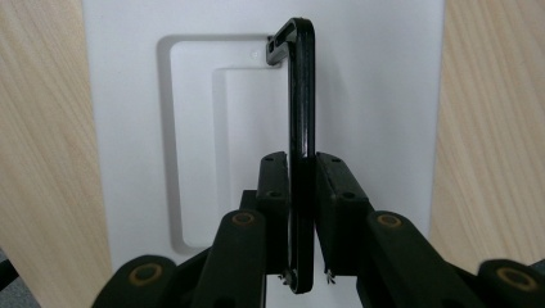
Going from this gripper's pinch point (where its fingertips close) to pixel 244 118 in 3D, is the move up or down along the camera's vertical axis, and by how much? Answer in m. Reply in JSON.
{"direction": "up", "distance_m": 0.027}

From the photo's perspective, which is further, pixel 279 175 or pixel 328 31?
pixel 328 31

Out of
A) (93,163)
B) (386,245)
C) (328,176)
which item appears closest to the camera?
(386,245)

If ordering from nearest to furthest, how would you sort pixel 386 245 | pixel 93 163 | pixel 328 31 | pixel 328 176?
1. pixel 386 245
2. pixel 328 176
3. pixel 328 31
4. pixel 93 163

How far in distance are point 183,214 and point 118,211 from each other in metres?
0.032

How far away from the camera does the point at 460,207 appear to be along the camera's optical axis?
18.6 cm

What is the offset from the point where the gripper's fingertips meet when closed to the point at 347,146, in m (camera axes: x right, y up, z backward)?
(0.032, 0.013, -0.037)

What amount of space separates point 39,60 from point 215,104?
104 mm

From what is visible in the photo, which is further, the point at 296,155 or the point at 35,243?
the point at 35,243

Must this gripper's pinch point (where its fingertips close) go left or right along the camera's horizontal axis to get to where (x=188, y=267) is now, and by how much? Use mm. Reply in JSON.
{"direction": "left", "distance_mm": 28}

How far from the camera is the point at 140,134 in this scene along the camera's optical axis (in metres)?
0.135

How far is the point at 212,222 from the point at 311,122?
0.088 meters

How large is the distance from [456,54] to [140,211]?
0.203 metres

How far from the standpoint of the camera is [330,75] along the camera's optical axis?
0.456 ft

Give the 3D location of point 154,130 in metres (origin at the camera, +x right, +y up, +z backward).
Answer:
(-0.057, 0.012, -0.135)

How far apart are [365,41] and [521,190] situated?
0.155 m

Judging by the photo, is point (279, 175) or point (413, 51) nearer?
point (279, 175)

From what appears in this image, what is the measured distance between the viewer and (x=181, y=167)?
14.4cm

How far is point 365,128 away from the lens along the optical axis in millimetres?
148

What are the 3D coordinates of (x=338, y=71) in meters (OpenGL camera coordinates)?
(0.034, 0.042, -0.139)

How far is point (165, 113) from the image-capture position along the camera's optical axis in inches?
5.30

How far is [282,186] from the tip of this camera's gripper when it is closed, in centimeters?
3.1

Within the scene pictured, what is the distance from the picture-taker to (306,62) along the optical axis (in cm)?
8.5

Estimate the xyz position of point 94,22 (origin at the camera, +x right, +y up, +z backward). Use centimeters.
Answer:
(-8.0, 6.0, -12.5)

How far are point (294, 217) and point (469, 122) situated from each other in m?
0.152

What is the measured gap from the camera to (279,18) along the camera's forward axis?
0.129m

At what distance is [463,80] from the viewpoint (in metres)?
0.171
